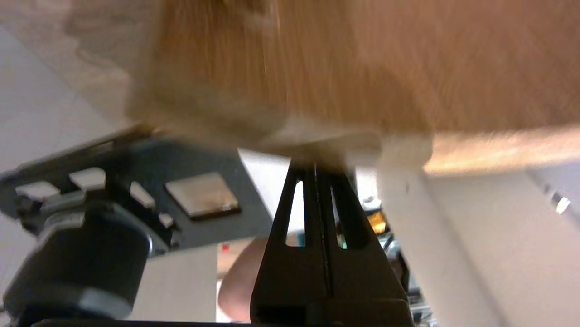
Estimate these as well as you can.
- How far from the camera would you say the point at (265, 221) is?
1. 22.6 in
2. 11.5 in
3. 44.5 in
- 2. 11.5 in
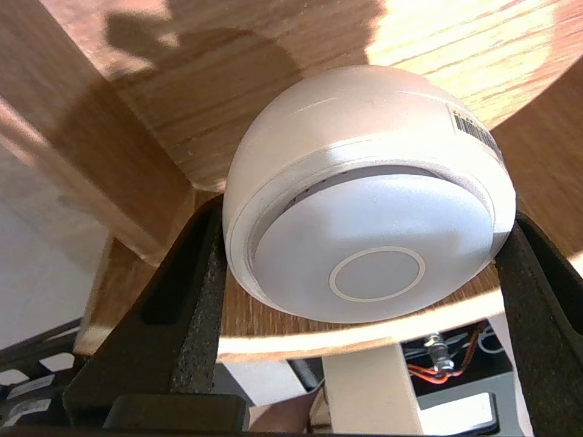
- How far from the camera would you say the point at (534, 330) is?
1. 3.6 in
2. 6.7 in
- 1. 3.6 in
